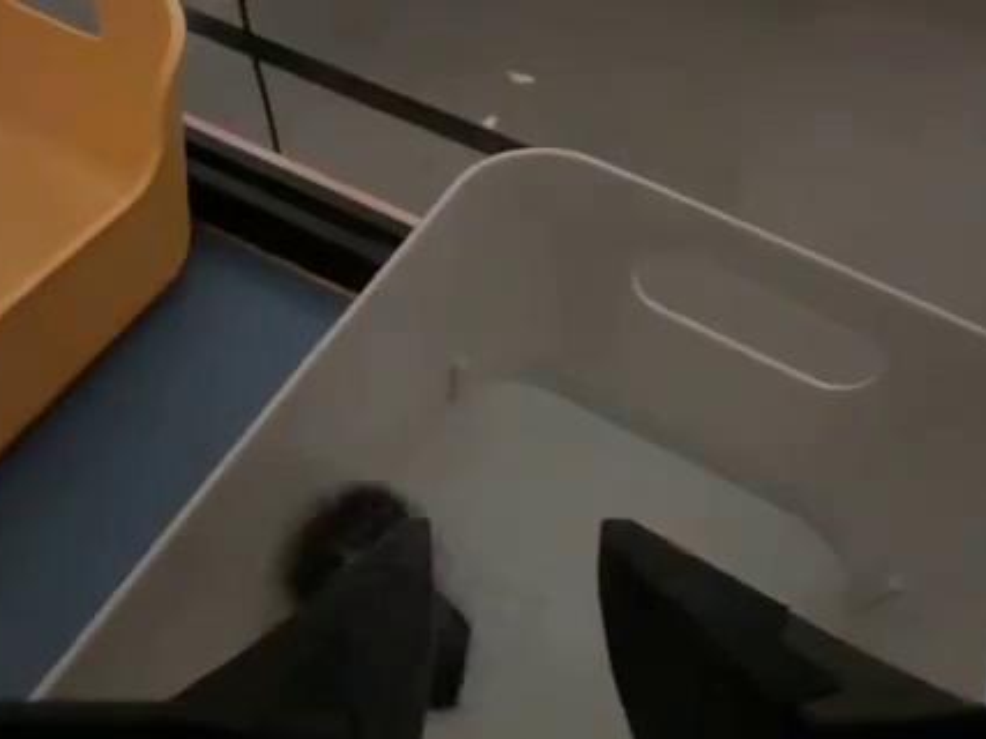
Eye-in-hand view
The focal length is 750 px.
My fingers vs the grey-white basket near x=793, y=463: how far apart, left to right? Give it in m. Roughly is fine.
0.08 m to the right
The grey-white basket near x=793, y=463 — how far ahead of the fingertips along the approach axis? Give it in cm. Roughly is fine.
9 cm
